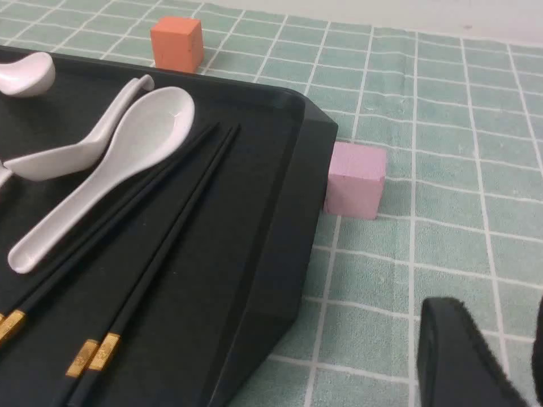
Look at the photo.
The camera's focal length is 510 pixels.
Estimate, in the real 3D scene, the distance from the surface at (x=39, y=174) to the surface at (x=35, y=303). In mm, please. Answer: 95mm.
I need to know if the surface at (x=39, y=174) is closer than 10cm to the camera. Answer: Nope.
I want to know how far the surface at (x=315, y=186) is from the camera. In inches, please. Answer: 12.4in.
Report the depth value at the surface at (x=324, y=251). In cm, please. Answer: 31.4cm.
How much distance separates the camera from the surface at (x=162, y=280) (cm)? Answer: 29.1cm.
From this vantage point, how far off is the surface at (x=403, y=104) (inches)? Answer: 17.6in.
